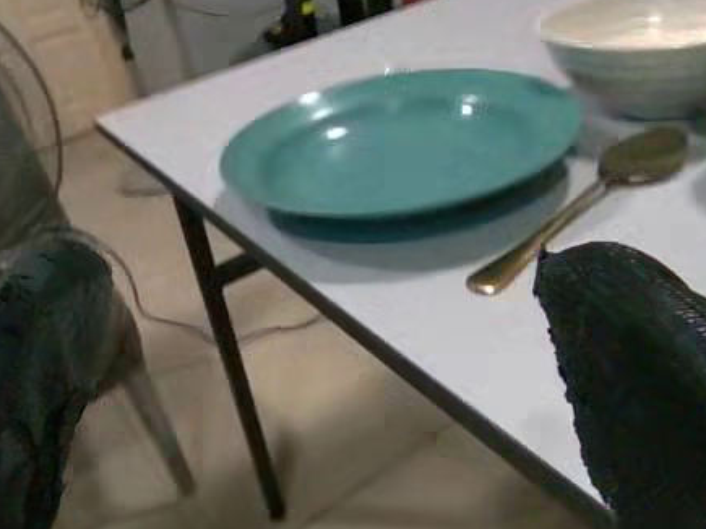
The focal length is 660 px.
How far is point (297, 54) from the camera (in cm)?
78.9
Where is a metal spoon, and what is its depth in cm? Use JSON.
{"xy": [654, 154], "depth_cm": 37.8}
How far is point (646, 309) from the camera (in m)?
0.075
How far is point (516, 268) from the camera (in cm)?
32.2
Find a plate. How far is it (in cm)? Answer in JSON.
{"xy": [404, 143], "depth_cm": 45.9}
